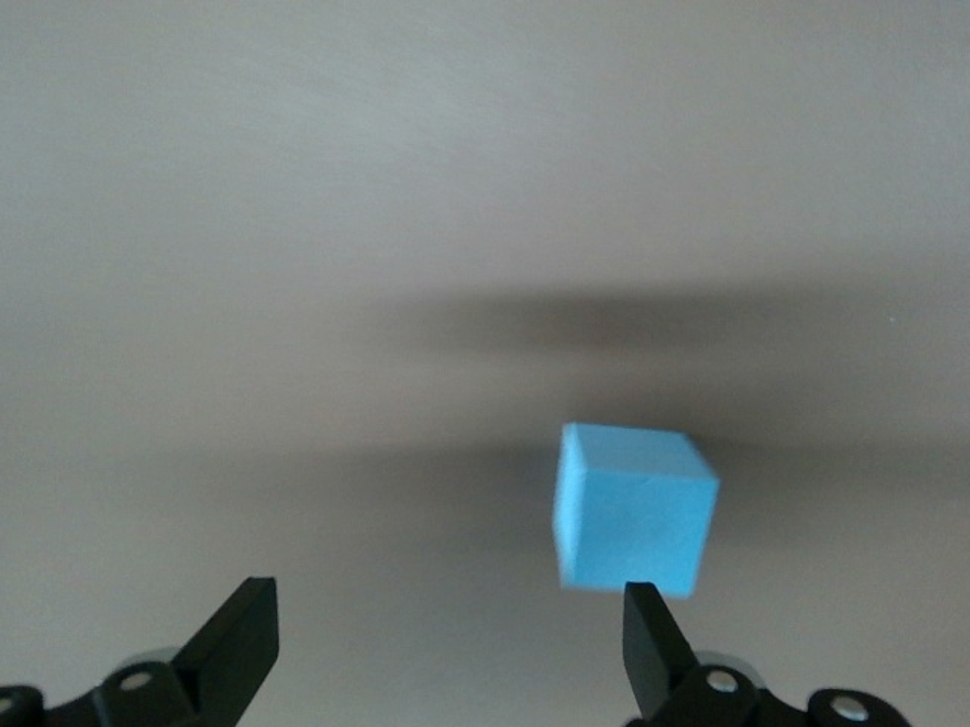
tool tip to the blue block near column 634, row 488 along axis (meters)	0.066
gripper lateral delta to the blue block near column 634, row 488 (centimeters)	6.7 right
